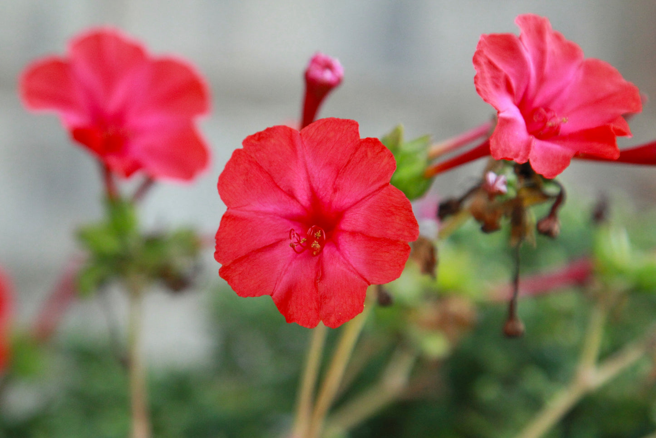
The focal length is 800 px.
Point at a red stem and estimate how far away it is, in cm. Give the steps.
Pixel: (550, 280)
Endpoints: (491, 297), (594, 267)
Span in pixels = sqrt((594 - 491)^2 + (297 - 267)^2) = 107 px
Physical span ≈ 1.9 cm
Distance = focal length * physical span / span in pixels = 800 * 1.9 / 107 = 14.2 cm
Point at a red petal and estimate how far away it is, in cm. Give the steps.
Pixel: (548, 60)
Endpoints: (539, 16), (557, 111)
Span in pixels = sqrt((557 - 539)^2 + (111 - 16)^2) = 97 px
Physical span ≈ 1.1 cm
Distance = focal length * physical span / span in pixels = 800 * 1.1 / 97 = 9.1 cm
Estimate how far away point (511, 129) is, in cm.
8.7
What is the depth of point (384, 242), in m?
0.087
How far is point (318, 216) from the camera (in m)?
0.092
